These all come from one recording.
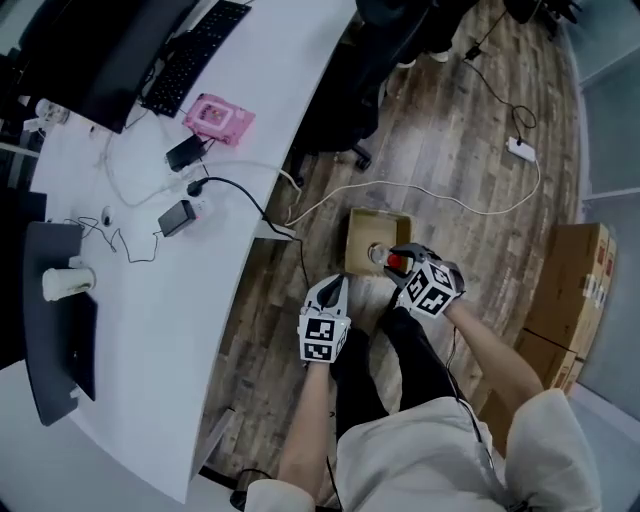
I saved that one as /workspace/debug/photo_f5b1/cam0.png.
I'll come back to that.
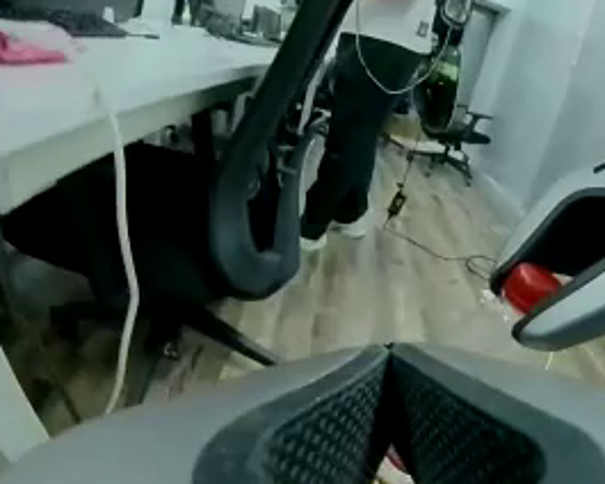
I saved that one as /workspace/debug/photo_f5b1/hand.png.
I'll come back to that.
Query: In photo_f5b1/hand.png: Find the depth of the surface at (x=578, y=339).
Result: 0.14 m.
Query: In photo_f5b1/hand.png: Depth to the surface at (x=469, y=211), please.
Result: 2.23 m.
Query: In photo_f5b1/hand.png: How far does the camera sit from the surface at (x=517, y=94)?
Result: 2.51 m.
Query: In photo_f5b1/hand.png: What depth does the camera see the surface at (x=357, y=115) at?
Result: 1.10 m.
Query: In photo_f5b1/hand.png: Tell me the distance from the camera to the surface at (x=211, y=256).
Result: 0.54 m.
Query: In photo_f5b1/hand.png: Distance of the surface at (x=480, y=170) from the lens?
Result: 3.08 m.
